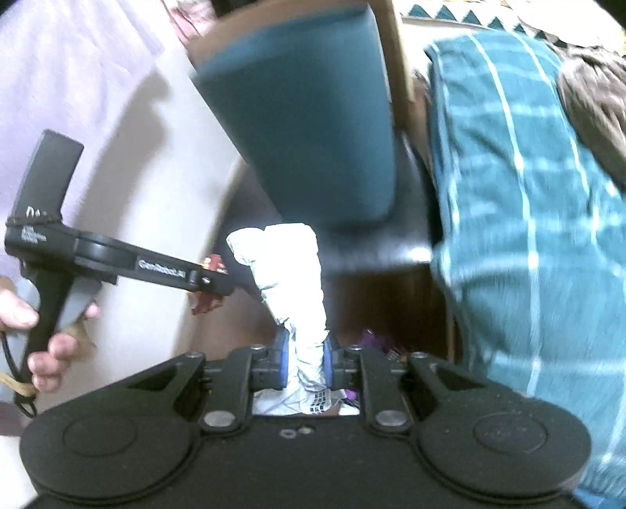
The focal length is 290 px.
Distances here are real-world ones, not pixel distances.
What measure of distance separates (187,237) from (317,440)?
1.095m

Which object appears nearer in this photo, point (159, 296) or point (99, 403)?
point (99, 403)

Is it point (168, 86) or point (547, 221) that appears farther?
point (168, 86)

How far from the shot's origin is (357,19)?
0.209 meters

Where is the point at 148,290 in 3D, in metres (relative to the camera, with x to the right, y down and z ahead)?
(-0.524, 0.083, 0.836)

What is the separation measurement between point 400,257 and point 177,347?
0.874 metres

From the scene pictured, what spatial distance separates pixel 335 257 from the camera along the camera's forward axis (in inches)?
17.87

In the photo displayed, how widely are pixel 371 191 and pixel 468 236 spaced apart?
153 mm

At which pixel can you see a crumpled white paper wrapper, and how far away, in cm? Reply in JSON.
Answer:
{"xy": [290, 274], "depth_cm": 13.9}

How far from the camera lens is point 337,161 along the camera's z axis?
347mm

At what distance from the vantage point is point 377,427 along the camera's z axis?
2.05 inches

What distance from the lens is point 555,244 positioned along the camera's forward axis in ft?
0.745

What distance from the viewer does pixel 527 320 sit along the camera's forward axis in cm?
20.9

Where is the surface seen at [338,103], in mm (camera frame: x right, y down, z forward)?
(31, -171, 271)

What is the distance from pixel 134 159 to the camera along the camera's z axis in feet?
2.456

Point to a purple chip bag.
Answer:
[376, 341]

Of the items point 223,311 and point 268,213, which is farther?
point 223,311

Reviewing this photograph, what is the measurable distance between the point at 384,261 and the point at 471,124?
0.841 feet

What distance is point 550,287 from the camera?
195 millimetres
